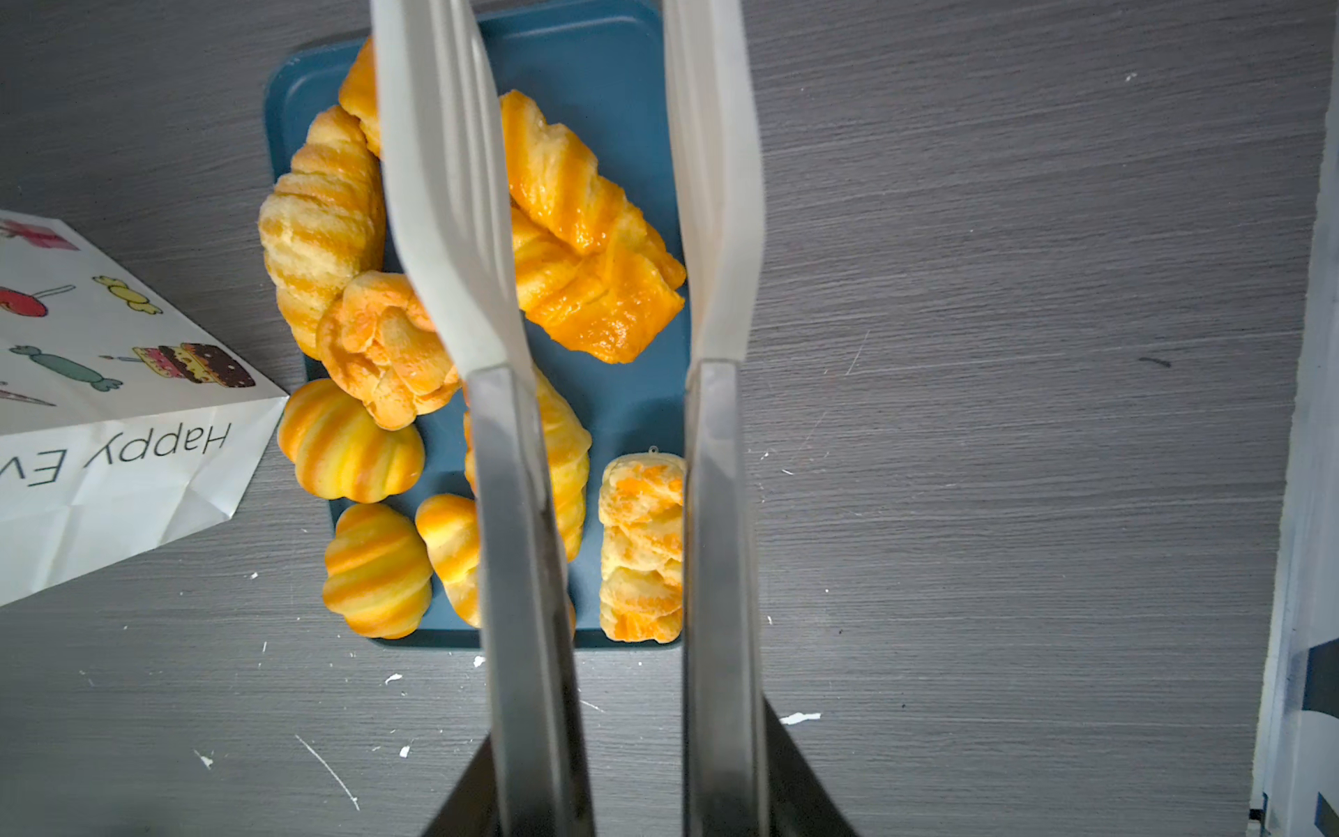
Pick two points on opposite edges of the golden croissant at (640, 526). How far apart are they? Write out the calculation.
Actual size ≈ 11.0 cm
Opposite edges: (639, 640), (642, 453)
Size in the image = √((642 − 639)² + (640 − 453)²) = 187 px
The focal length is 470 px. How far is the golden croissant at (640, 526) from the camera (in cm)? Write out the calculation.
Distance from the camera = focal length × actual size / size in the image = 470 × 11.0 / 187 = 27.6 cm
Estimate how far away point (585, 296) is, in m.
0.266
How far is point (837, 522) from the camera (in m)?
0.308
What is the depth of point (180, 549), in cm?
37.8
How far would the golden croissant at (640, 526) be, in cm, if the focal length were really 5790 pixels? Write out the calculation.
Distance from the camera = focal length × actual size / size in the image = 5790 × 11.0 / 187 = 340.6 cm
